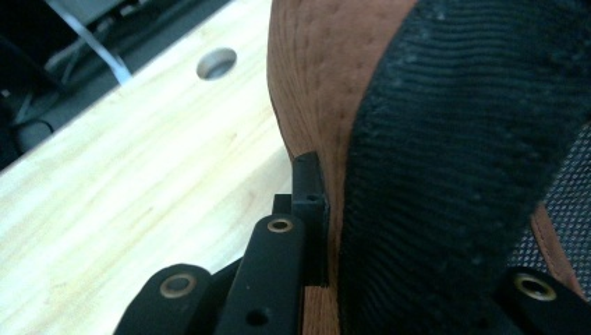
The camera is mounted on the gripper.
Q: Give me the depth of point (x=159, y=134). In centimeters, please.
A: 31.8
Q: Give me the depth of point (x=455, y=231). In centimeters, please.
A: 5.5
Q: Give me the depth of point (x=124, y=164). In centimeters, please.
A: 31.0
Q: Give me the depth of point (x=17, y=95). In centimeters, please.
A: 153.9
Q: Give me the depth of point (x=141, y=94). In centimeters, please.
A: 36.0
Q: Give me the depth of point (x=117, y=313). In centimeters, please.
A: 23.3
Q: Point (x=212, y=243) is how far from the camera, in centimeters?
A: 23.8
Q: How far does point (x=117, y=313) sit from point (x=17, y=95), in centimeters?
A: 189.6
